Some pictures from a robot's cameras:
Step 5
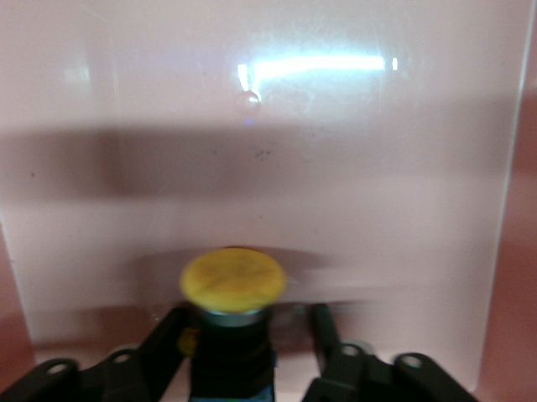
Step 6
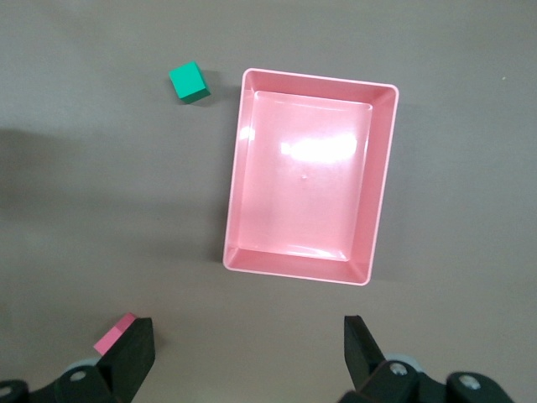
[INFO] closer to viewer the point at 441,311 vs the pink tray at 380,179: pink tray at 380,179
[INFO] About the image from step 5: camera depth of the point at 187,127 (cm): 12.7
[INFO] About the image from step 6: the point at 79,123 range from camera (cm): 60.9
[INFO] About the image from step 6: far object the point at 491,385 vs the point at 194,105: point at 194,105
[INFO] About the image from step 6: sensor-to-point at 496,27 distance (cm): 56.6
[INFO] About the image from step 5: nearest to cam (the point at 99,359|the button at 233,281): button at 233,281
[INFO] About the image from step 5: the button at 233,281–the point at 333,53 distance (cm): 9.3
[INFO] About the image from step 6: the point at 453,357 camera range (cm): 63.9
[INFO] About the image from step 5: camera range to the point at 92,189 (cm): 13.3
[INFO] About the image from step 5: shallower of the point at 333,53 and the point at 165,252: point at 333,53
